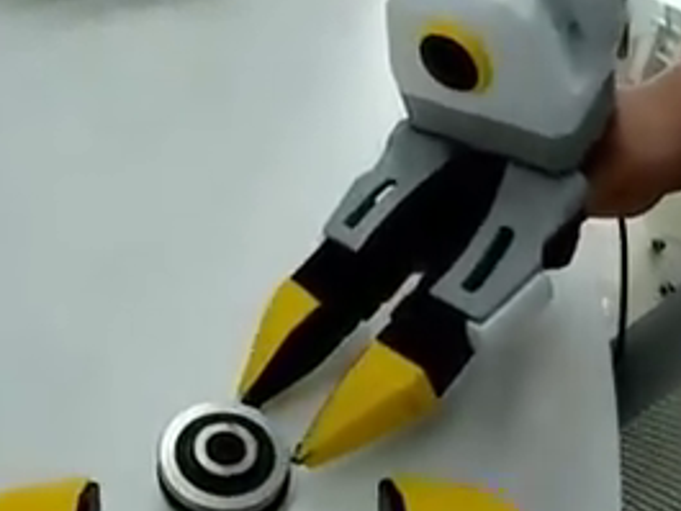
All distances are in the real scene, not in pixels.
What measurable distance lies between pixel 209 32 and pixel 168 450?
51.8cm

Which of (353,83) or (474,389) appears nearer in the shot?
(474,389)

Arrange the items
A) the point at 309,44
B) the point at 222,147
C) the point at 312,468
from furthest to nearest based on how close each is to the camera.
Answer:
the point at 309,44 → the point at 222,147 → the point at 312,468

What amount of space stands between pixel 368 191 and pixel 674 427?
19.6cm

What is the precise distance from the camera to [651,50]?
3.829 meters

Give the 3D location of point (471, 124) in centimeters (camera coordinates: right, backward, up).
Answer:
(4.8, -18.8, 4.6)

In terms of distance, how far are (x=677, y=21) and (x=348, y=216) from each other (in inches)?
189.36

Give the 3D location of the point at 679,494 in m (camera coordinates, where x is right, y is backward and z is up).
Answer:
(0.162, -0.200, -0.110)

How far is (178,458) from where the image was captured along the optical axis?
0.154 metres

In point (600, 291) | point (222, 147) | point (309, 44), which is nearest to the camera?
point (600, 291)

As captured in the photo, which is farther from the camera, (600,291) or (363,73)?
(363,73)

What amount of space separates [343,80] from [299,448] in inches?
15.91

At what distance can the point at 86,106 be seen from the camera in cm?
36.3

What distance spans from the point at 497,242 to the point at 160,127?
26.4 centimetres

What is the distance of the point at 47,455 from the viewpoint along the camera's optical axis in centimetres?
15.8

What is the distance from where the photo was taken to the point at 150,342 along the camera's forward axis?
0.687 feet

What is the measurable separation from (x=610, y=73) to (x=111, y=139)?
0.295 m

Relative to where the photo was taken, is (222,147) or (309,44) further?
(309,44)

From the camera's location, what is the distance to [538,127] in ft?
0.540

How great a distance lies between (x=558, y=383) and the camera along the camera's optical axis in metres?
0.242

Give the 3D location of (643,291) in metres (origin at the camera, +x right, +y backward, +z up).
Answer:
(1.104, -1.754, -0.136)

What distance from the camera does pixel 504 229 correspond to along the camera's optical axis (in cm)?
17.9

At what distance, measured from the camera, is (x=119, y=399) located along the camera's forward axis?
0.185 meters
